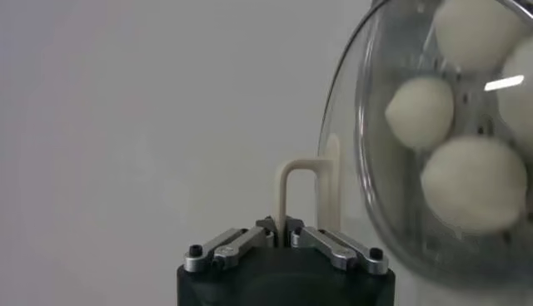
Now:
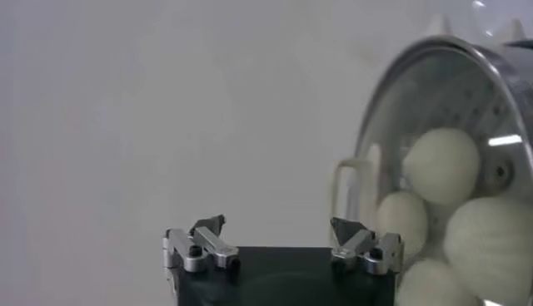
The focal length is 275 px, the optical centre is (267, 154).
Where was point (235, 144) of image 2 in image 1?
[205, 66]
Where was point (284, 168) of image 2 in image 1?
[265, 89]
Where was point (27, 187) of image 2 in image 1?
out of view
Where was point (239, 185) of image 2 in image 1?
[215, 113]
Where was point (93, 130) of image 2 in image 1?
[28, 62]
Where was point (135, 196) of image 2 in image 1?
[95, 137]
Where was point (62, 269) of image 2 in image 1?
[25, 226]
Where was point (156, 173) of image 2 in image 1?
[117, 108]
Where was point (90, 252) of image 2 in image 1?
[54, 204]
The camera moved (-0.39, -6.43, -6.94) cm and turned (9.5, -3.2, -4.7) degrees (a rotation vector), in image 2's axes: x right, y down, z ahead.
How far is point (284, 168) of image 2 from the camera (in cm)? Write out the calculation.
In image 1: (265, 89)
Lens distortion: small
Corrected for the turn = (265, 89) rotated by (-9.5, 3.2, 4.7) degrees = (284, 136)
Shift in y = 136 - 168 = -32 px
Pixels from centre = 136 - 154 = -18 px
Depth = (focal length · move down - pixels from centre · move ahead) / shift = (275 · (-6.43) - (-18) · (-6.94)) / (-32) = (-1768.25 - 124.92) / (-32) = -1893.17 / (-32) = 59.2 cm
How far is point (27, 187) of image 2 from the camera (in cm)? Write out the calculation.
In image 1: out of view, so can't triangulate
Depth by eye ≈ 60.0 cm
